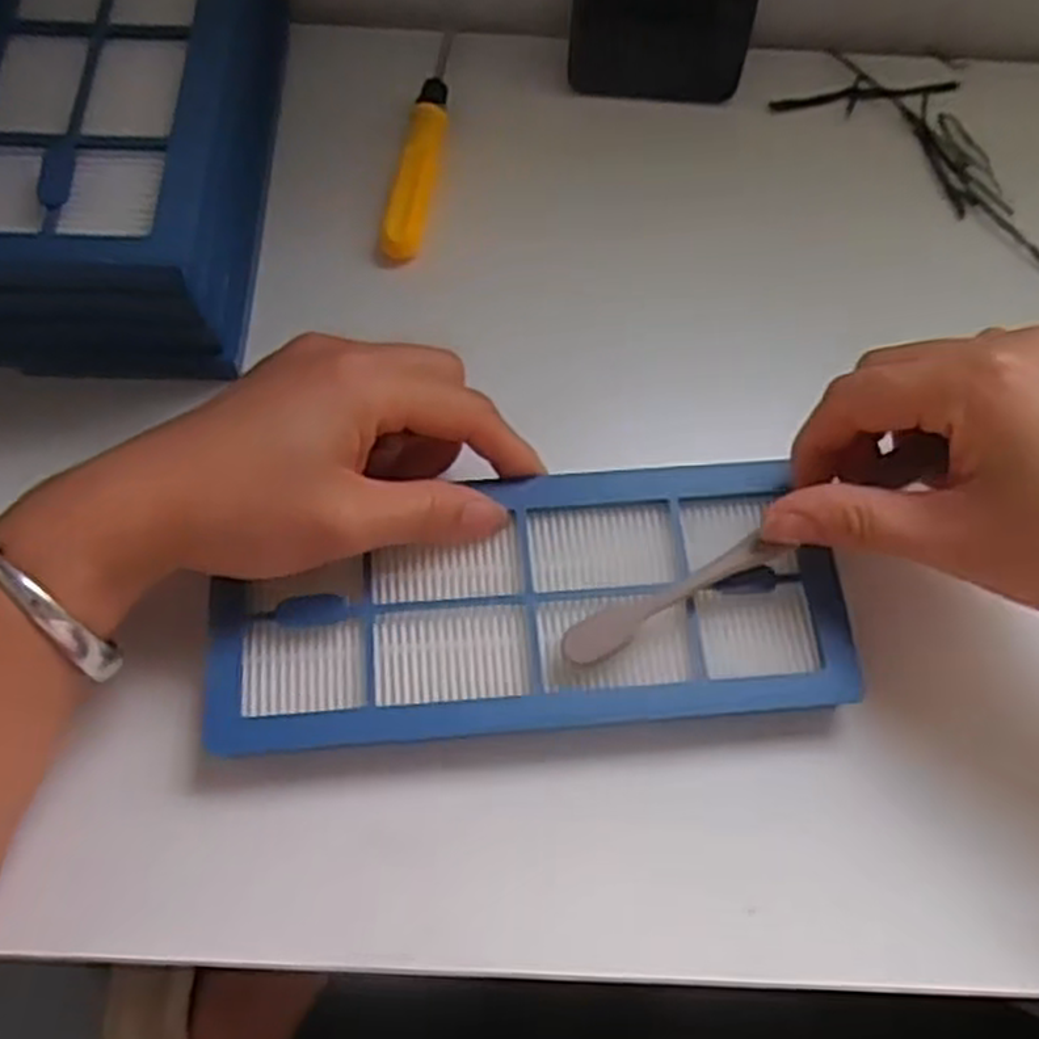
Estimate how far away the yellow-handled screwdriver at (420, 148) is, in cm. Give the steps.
Edge pixels: (453, 33), (393, 266)
Real size parallel to the image plane: about 10.2 cm
Size in the image = sqrt((453 - 393)^2 + (266 - 33)^2) = 241 px
Focal length: about 970 px
Depth = focal length * real size / size in the image = 970 * 10.2 / 241 = 41.1 cm
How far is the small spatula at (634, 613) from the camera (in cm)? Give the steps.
Edge pixels: (564, 657), (766, 542)
Real size parallel to the image plane: about 7.5 cm
Size in the image = sqrt((766 - 564)^2 + (657 - 542)^2) = 232 px
Depth = focal length * real size / size in the image = 970 * 7.5 / 232 = 31.4 cm
